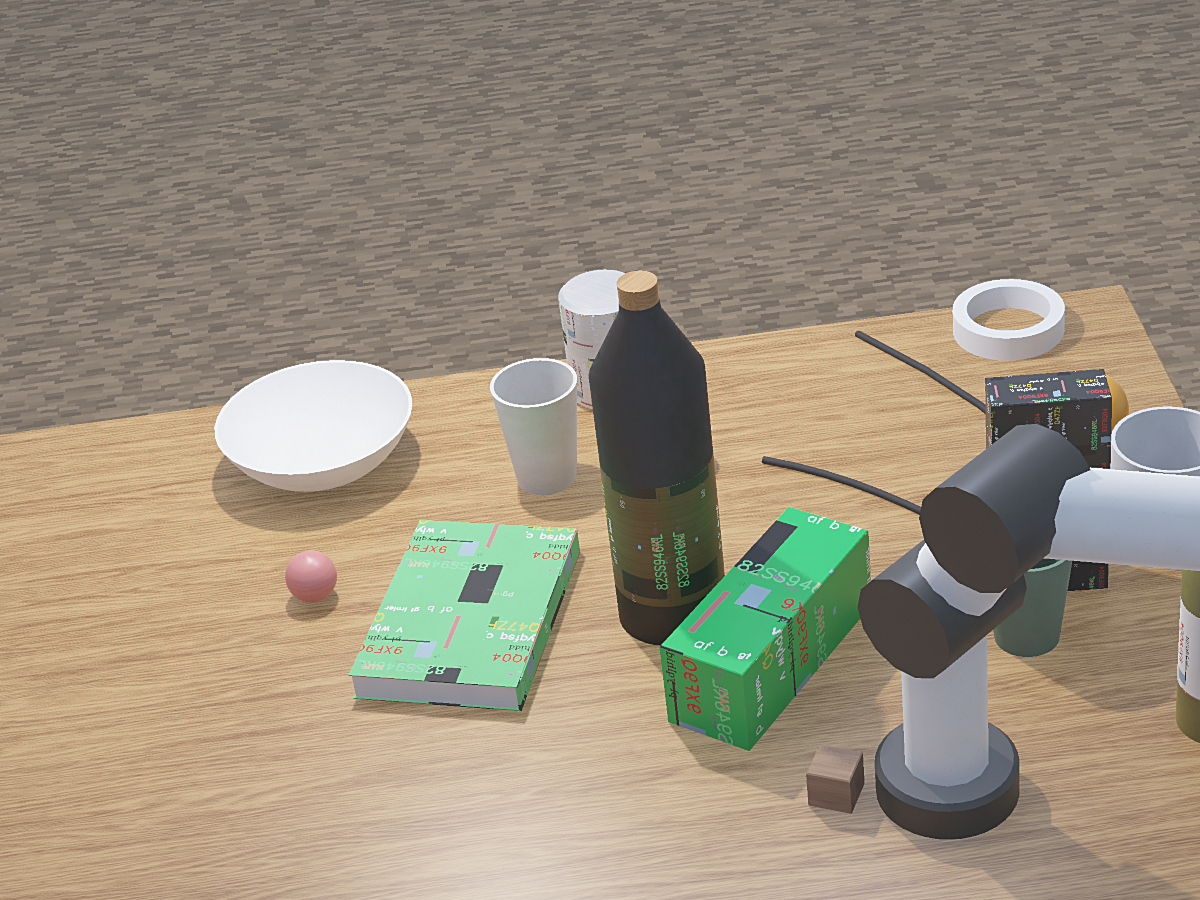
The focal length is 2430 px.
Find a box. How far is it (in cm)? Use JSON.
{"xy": [765, 628], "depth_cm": 180.5}
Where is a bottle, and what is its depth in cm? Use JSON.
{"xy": [655, 464], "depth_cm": 181.6}
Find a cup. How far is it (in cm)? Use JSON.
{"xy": [539, 422], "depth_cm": 204.5}
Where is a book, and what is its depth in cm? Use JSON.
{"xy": [467, 615], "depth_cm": 193.6}
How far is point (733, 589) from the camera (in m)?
1.846
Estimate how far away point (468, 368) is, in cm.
394.4
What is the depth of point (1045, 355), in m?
2.196
